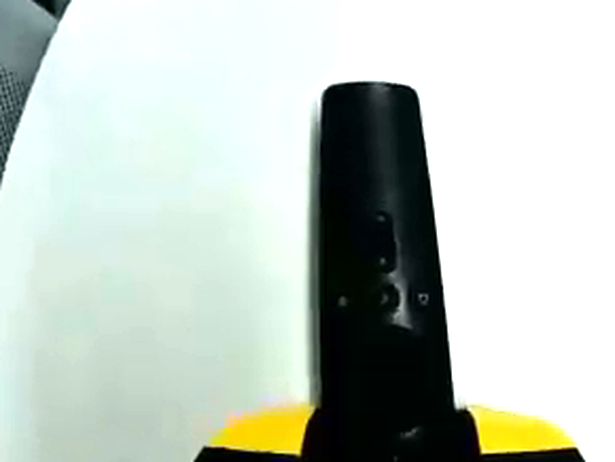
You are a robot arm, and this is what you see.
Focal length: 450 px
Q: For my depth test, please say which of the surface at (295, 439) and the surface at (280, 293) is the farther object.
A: surface at (280, 293)
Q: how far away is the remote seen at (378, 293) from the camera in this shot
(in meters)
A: 0.13
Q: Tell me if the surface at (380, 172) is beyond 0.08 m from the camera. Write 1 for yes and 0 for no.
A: 1
